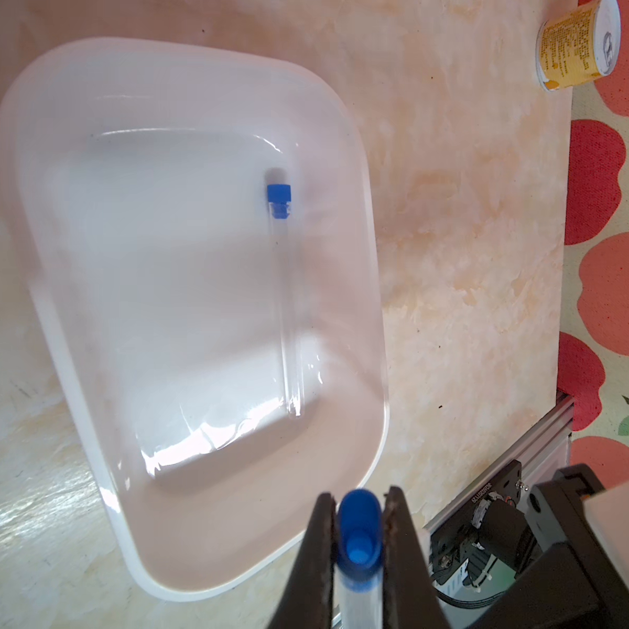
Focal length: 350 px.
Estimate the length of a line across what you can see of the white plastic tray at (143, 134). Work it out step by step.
Real size: about 16.1 cm
Edge pixels: (49, 349), (374, 244)
Apparent size = sqrt((374 - 49)^2 + (349 - 244)^2) = 342 px
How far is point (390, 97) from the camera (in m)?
0.296
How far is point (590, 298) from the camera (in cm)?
60.8
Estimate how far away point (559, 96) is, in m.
0.474
